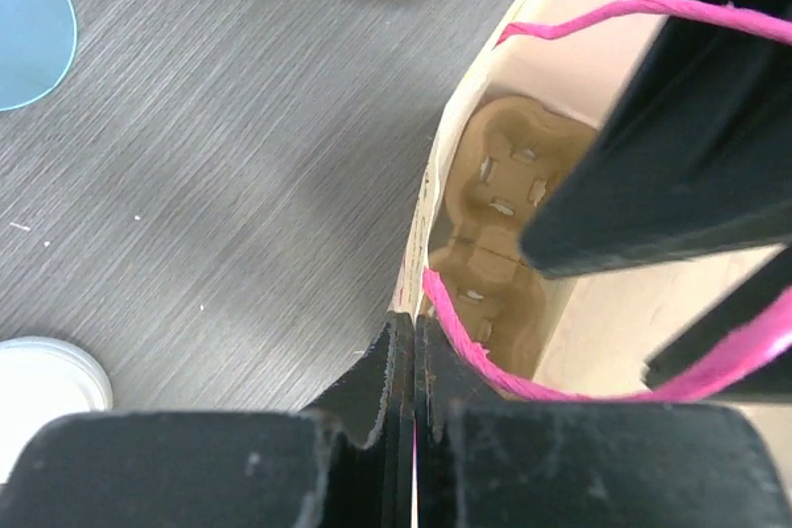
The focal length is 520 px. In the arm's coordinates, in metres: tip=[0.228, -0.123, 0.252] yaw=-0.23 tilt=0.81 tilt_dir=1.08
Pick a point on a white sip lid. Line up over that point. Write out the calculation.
White sip lid: at (50, 379)
Going straight down, the gripper lands at: (331, 252)
Offset right in the picture ≈ -0.174 m
Offset up in the picture ≈ -0.070 m
Picture right, in the arm's axes = (cos(yaw), sin(yaw)) = (cos(-0.23), sin(-0.23)) = (0.974, -0.228)
Picture up, in the arm's axes = (-sin(yaw), cos(yaw)) = (0.228, 0.974)
Move = offset right × picture right + offset up × picture up = -0.174 × (0.974, -0.228) + (-0.070) × (0.228, 0.974) = (-0.185, -0.029) m
Goal = tip + move = (0.228, -0.123) + (-0.185, -0.029) = (0.043, -0.152) m
Distance to move = √((-0.185)² + (-0.029)²) = 0.187 m
Lined up already (within 0.02 m)? 0.187 ≥ 0.02, so no
